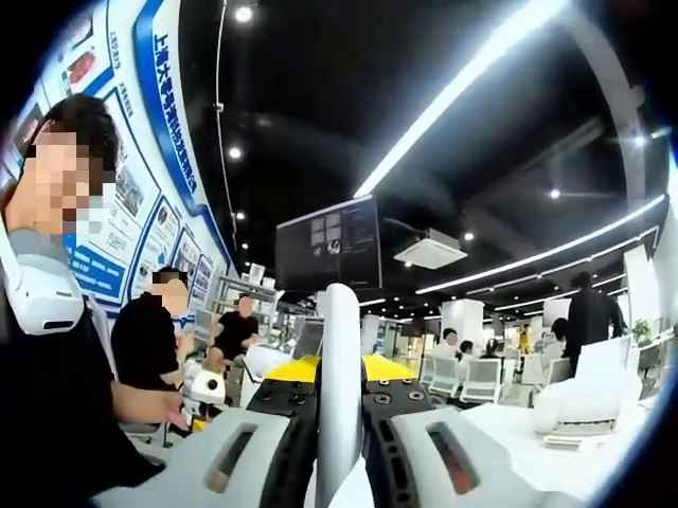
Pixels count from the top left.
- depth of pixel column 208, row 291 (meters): 3.87
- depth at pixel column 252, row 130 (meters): 2.06
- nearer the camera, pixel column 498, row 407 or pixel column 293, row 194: pixel column 498, row 407
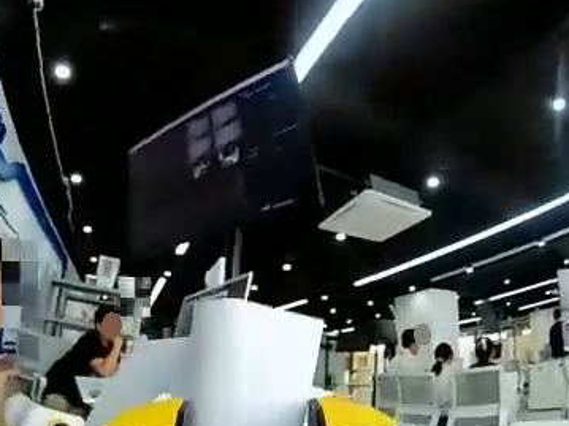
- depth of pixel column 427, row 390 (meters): 2.36
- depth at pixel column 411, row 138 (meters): 2.85
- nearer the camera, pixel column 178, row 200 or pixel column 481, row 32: pixel column 178, row 200
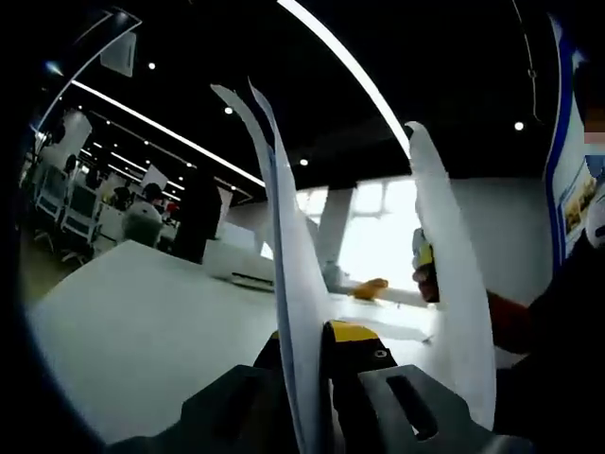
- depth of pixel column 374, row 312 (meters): 0.90
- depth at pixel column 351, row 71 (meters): 1.36
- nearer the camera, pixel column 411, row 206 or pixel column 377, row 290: pixel column 377, row 290
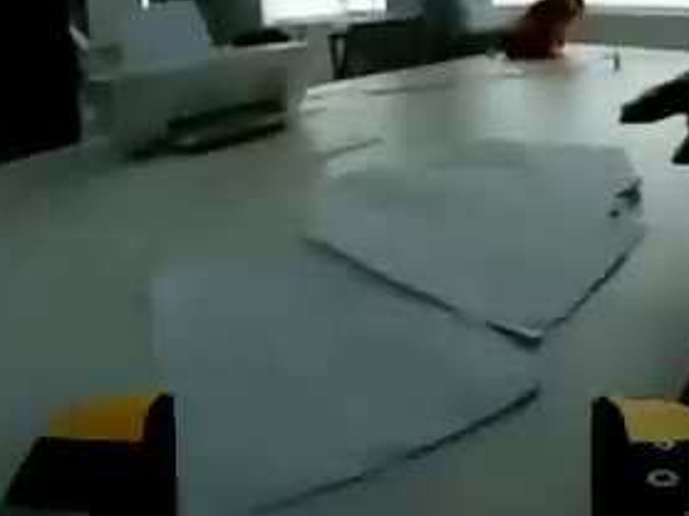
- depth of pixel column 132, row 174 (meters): 0.76
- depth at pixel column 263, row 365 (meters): 0.32
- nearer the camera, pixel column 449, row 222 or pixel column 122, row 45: pixel column 449, row 222
